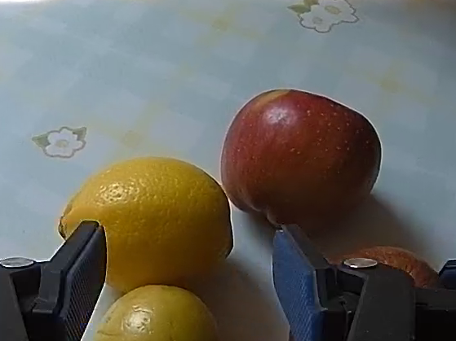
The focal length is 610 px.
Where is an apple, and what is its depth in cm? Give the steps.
Pixel: (299, 157)
Opposite edges: (228, 128), (368, 192)
Size in pixels = √((368 − 228)² + (192 − 128)²) = 154 px
Real size ≈ 6.7 cm
Distance from the camera = focal length × real size / size in pixels = 610 × 6.7 / 154 = 26.5 cm
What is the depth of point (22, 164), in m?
0.289
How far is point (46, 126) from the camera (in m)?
0.309
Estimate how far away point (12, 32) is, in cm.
36.0
